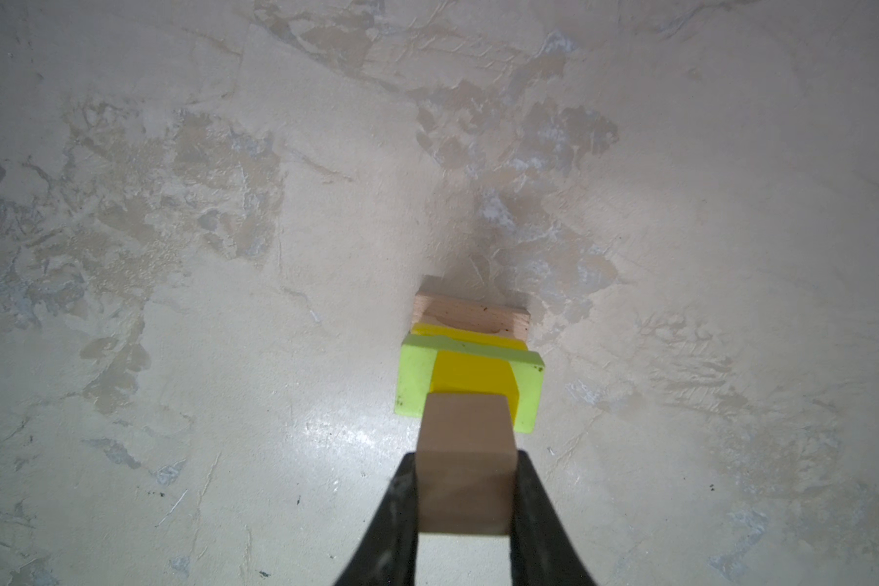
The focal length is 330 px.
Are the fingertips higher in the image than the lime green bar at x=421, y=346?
No.
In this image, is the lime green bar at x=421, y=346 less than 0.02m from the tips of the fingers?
No.
